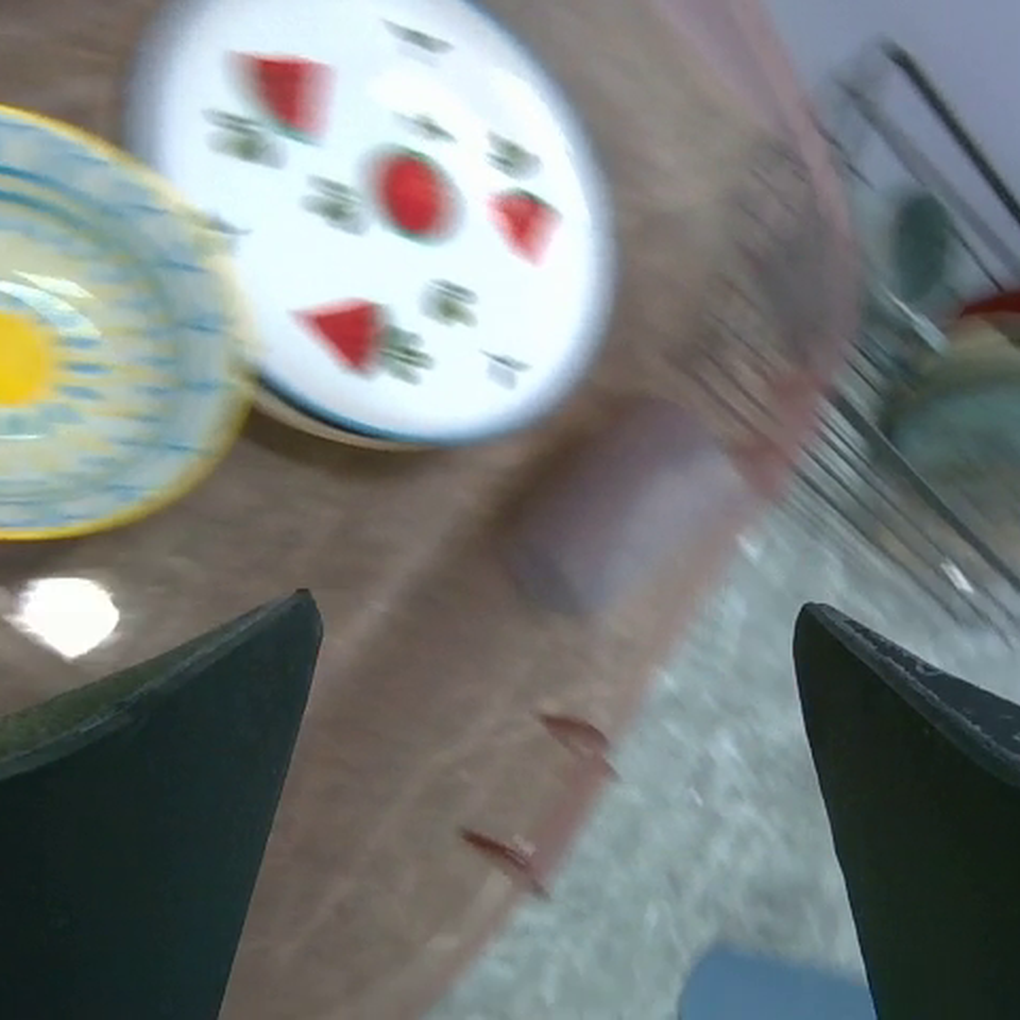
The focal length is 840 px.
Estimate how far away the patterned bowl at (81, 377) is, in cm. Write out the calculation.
Real span ≈ 11.7 cm
Edges: (79, 132), (79, 534)
Apparent span = 534 − 132 = 402 px
Depth = focal length × real span / apparent span = 840 × 11.7 / 402 = 24.4 cm
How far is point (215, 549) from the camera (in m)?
0.34
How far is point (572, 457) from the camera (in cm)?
45.9
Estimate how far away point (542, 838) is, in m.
0.25
